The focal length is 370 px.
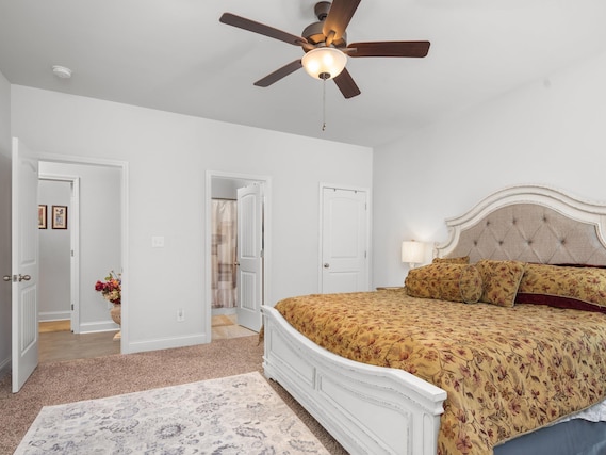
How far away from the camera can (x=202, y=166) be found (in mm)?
4216

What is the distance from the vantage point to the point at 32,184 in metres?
3.25

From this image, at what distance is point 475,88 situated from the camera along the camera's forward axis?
327 centimetres

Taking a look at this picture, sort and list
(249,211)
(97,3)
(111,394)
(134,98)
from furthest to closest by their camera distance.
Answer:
1. (249,211)
2. (134,98)
3. (111,394)
4. (97,3)

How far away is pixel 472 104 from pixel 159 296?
12.3 ft

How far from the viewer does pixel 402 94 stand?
3415 mm

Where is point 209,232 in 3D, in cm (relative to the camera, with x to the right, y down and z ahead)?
(-105, 6, 423)

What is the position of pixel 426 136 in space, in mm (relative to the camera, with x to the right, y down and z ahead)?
(1454, -1062, 4317)

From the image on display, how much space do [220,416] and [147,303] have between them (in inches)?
74.9

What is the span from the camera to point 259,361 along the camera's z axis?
3.49m

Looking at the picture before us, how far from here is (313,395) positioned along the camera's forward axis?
2.26m

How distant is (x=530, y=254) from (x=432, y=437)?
229 centimetres

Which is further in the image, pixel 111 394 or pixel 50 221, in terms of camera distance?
pixel 50 221

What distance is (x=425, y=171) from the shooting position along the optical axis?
433 centimetres

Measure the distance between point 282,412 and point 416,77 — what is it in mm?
2759

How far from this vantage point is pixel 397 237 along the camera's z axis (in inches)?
187

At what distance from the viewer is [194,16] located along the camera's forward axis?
2325mm

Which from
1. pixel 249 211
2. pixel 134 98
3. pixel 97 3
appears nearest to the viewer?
pixel 97 3

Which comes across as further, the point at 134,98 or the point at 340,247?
the point at 340,247

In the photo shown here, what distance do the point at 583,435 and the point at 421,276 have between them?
1.49 meters

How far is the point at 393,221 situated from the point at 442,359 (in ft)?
11.5

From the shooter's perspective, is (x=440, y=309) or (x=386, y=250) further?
(x=386, y=250)

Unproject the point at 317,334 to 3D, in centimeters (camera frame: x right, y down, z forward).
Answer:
(9, 65, 226)
